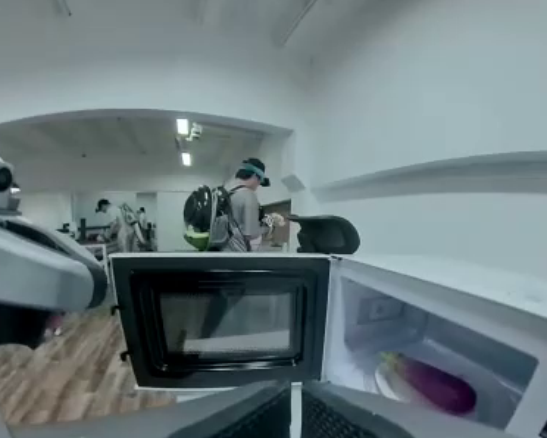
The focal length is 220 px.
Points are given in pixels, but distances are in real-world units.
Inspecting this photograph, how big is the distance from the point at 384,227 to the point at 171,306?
170.9cm

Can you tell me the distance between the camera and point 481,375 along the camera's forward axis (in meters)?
0.238

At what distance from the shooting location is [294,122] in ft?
8.843

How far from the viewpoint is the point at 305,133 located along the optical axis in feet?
8.935

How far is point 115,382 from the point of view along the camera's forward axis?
1199mm

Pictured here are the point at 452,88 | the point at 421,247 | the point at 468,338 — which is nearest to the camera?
the point at 468,338

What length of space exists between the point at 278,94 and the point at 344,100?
0.875 metres

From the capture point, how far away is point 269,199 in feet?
11.799

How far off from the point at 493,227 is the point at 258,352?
1315 millimetres

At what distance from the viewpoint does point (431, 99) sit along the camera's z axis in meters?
1.176

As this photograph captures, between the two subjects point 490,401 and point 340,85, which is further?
point 340,85

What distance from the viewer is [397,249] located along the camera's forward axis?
1509mm

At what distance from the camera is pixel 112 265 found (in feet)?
1.017

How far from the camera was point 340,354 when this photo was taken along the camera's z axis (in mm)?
341

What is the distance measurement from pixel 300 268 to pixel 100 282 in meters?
0.277

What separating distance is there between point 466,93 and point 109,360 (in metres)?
3.178

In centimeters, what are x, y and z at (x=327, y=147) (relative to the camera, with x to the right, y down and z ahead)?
(55.4, -77.5, 236.6)

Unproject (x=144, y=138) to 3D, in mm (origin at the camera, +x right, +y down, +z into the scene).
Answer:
(-2645, -1739, 4437)

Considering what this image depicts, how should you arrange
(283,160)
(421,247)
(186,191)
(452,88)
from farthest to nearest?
(186,191)
(283,160)
(421,247)
(452,88)

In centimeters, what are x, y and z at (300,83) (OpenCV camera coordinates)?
(30.1, -173.0, 272.3)

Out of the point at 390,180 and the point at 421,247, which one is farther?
the point at 390,180

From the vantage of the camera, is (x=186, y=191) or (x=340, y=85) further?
(x=186, y=191)

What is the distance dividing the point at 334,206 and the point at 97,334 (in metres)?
2.955
